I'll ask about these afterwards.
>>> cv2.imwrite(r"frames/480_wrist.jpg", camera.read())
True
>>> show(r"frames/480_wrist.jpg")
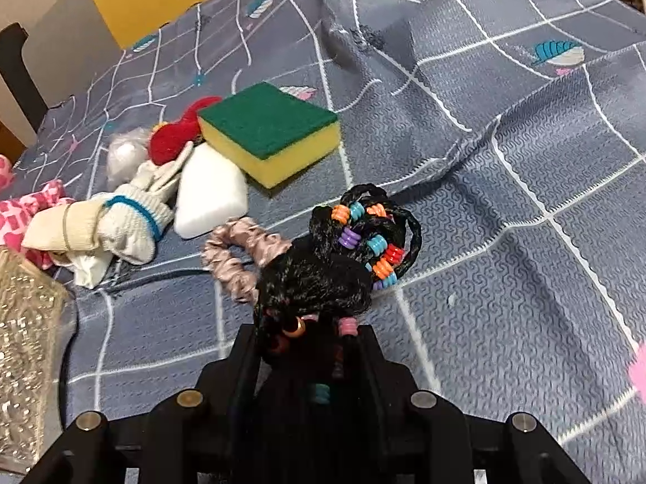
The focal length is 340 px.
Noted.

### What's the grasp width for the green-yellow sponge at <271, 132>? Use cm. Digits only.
7.6

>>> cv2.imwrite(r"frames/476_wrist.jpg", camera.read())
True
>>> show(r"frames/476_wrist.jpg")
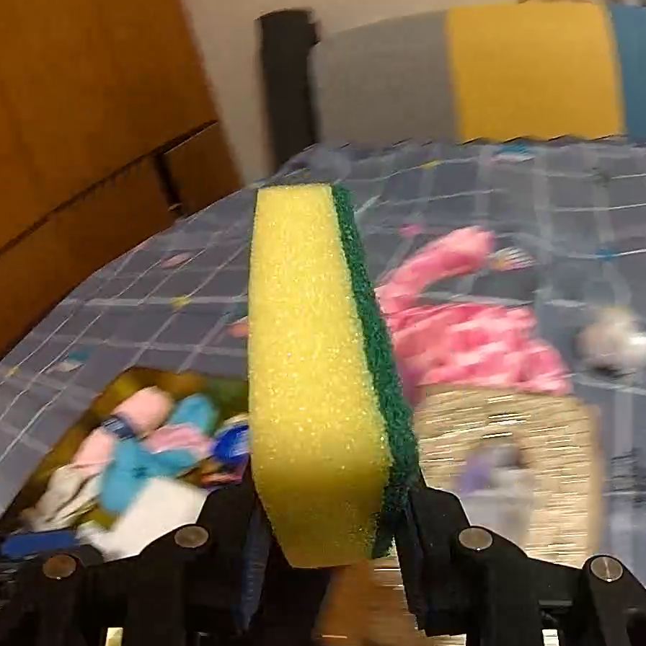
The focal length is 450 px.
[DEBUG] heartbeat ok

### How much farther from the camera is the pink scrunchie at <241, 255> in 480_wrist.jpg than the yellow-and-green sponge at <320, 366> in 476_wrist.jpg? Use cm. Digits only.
13.1

